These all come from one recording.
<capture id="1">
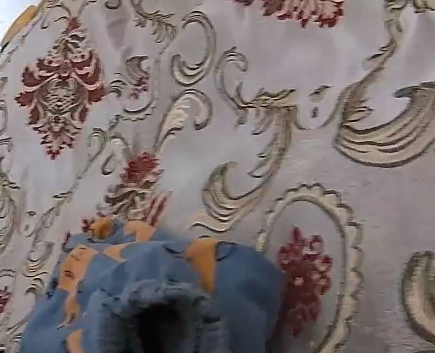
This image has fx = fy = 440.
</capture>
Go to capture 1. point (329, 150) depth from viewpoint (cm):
20.3
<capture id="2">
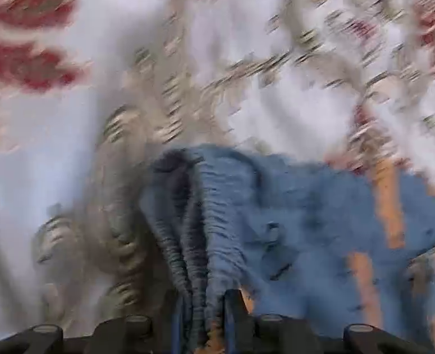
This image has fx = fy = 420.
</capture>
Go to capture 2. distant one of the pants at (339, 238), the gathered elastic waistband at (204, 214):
pants
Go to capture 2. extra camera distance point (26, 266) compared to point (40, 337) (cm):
5.1
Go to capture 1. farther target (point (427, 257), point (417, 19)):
point (417, 19)
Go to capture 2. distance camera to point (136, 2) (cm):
22.8
